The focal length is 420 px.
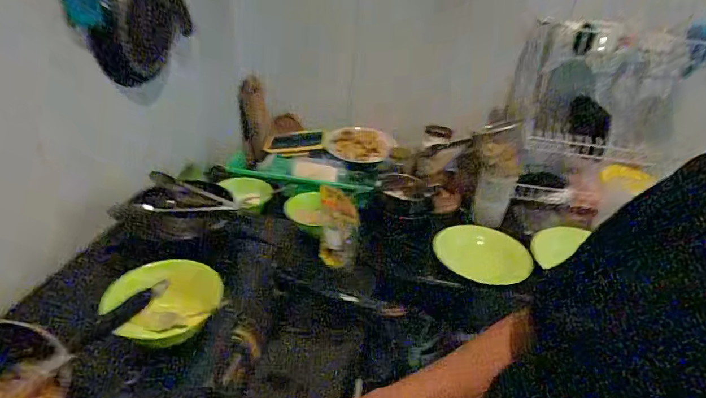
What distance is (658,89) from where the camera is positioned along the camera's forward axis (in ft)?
3.47

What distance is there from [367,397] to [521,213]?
2.638 ft

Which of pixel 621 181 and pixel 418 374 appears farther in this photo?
pixel 621 181

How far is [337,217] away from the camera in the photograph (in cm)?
104.0

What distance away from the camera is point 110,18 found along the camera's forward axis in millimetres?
783

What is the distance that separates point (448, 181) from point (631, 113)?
1.670ft

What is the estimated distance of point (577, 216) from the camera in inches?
44.68

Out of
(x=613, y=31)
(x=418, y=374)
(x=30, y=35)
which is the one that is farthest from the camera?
(x=613, y=31)

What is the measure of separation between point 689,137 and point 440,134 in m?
0.63

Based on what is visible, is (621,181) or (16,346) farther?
(621,181)

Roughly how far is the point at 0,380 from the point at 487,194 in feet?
3.36

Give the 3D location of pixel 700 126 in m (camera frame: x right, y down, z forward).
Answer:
(0.891, -0.186, 1.075)

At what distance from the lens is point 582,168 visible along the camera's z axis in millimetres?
1095

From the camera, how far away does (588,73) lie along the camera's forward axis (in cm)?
100.5

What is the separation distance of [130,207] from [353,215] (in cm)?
50.6

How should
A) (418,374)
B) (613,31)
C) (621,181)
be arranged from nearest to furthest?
(418,374) < (613,31) < (621,181)

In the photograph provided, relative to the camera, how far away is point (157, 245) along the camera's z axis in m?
0.76

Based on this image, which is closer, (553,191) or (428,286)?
(428,286)

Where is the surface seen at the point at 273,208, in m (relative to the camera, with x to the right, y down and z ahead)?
(-0.211, 0.026, 1.111)

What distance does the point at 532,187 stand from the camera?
3.672ft

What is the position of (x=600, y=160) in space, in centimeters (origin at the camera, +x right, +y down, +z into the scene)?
(64.0, -9.9, 108.5)

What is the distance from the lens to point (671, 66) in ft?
3.38

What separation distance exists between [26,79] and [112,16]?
19.8cm
